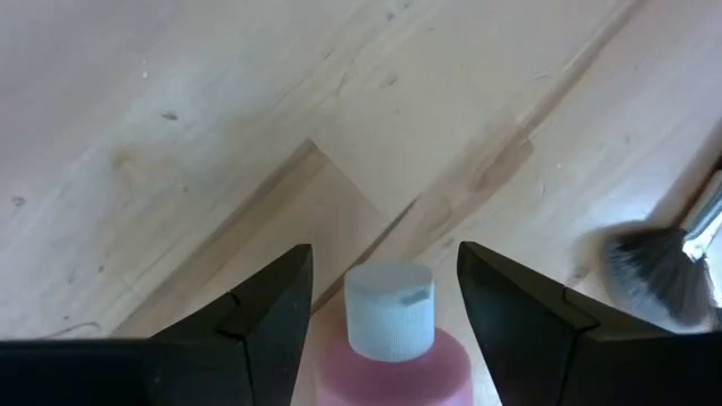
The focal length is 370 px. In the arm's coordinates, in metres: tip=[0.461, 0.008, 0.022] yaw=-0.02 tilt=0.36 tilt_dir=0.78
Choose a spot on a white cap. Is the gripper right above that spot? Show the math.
White cap: pixel (389, 307)
Spot straight below the gripper: (386, 256)
Gap right in the image ≈ -0.004 m
Gap up in the image ≈ -0.010 m
Image right, in the arm's axes = (cos(yaw), sin(yaw)) = (cos(-0.02), sin(-0.02)) = (1.000, -0.020)
Image up, in the arm's axes = (-sin(yaw), cos(yaw)) = (0.020, 1.000)
Move = gap right × image right + gap up × image up = -0.004 × (1.000, -0.020) + (-0.010) × (0.020, 1.000) = (-0.004, -0.010) m
New position = tip + move = (0.461, 0.008) + (-0.004, -0.010) = (0.457, -0.002) m
Distance to move = √((-0.004)² + (-0.010)²) = 0.011 m
Lined up (within 0.02 m)? 0.011 < 0.02, so yes
